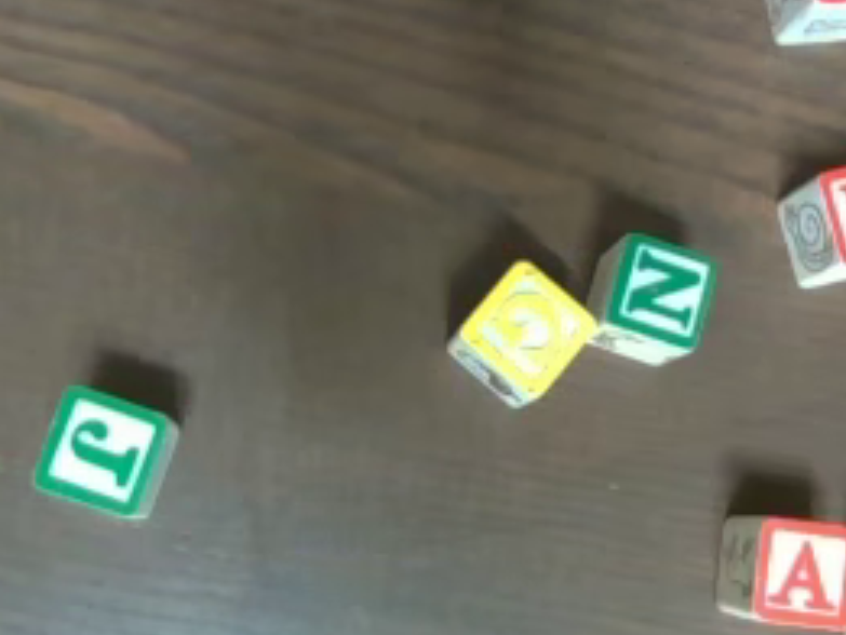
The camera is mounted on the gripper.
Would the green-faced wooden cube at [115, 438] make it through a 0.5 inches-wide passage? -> No
